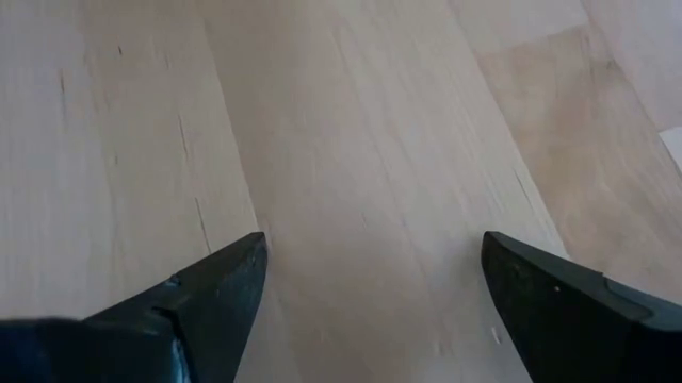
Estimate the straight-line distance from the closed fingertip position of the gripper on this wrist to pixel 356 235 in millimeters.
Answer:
7

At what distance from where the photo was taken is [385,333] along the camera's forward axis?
0.104 m

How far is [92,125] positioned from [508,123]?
0.148 m

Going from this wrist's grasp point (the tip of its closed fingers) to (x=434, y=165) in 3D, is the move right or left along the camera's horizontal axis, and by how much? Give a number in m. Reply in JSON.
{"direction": "right", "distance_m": 0.021}

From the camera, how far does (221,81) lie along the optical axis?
0.415ft

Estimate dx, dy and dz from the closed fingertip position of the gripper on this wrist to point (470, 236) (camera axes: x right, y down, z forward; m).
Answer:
(0.031, -0.004, 0.001)

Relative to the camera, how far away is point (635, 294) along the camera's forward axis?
65 mm

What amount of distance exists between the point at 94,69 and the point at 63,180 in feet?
0.143

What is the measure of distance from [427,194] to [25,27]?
16.8cm

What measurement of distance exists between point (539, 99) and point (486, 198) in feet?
0.136

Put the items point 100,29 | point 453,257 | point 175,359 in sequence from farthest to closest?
1. point 100,29
2. point 453,257
3. point 175,359

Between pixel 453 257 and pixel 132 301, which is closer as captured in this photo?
pixel 132 301

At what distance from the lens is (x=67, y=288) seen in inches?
4.36

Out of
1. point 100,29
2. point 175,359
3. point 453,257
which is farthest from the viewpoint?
point 100,29

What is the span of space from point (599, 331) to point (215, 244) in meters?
0.102

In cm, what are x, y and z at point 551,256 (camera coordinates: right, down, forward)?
(5.1, 1.6, 8.3)

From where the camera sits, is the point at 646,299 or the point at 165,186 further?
the point at 165,186

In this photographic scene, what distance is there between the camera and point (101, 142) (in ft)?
0.402

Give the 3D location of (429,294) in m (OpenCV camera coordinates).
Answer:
(0.027, 0.032, 0.107)

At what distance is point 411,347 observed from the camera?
103 millimetres

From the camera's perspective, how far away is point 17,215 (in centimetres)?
11.7

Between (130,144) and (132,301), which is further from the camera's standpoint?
(130,144)

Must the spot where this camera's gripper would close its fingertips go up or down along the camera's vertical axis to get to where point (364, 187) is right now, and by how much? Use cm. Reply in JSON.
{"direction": "up", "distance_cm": 1.9}

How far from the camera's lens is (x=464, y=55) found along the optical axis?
12.5cm

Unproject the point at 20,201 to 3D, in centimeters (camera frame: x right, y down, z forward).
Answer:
(-11.1, 0.4, 11.8)

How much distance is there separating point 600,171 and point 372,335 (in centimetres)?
9.2

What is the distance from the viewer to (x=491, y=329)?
104 mm
